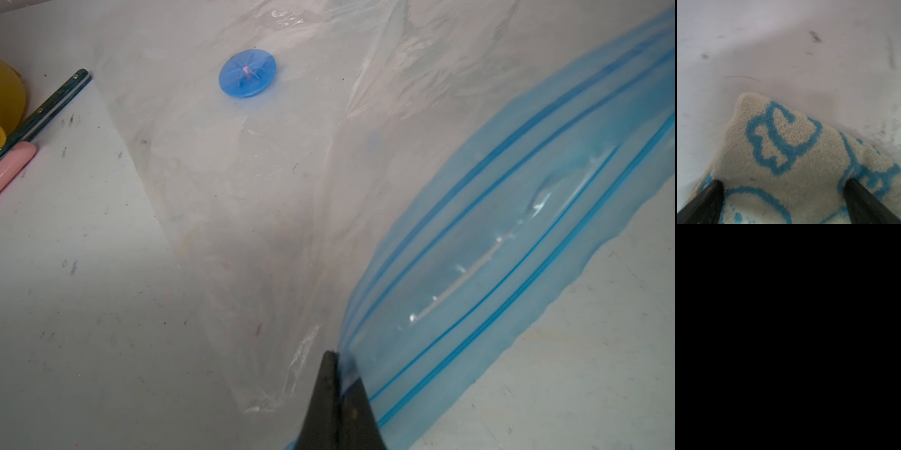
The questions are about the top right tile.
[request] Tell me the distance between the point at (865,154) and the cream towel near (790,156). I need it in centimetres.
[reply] Around 5.3 centimetres.
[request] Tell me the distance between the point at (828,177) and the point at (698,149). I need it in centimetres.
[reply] Around 9.9 centimetres.
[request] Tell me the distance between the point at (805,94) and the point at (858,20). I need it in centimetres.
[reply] Around 5.6 centimetres.
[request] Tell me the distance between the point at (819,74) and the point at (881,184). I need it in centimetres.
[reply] Around 8.4 centimetres.
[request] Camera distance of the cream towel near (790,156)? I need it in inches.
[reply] The cream towel near (790,156) sits about 3.5 inches away.
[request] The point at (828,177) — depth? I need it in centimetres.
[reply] The camera is 9.2 centimetres from the point at (828,177).
